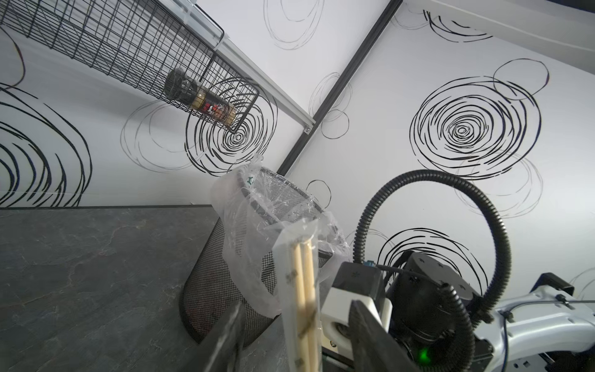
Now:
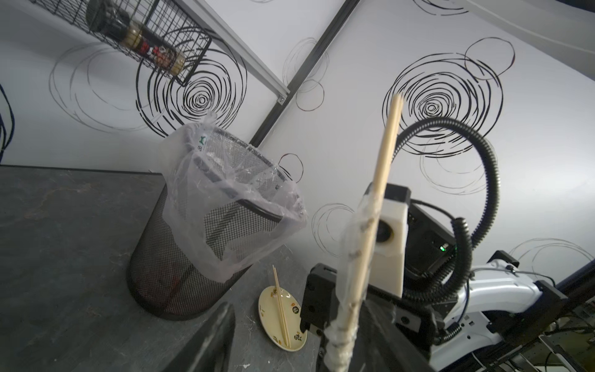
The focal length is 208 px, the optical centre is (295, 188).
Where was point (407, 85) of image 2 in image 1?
[433, 109]
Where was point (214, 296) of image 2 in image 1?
[261, 330]
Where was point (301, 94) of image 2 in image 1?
[326, 123]
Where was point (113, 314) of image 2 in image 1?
[171, 347]
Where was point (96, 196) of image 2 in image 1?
[151, 231]
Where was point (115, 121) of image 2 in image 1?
[167, 162]
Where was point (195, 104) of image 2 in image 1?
[232, 142]
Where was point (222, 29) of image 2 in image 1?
[258, 76]
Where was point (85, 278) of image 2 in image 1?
[147, 311]
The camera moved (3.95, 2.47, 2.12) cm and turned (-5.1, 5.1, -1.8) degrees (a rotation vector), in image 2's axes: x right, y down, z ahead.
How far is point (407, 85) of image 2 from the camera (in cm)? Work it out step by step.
Same point in image 1: (433, 109)
Lens distortion: small, but non-square pixels can throw off triangulation
Depth by eye ≈ 70.0 cm
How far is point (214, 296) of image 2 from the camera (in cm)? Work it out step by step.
Same point in image 1: (261, 330)
Lens distortion: small, but non-square pixels can throw off triangulation
Depth by eye ≈ 37.1 cm
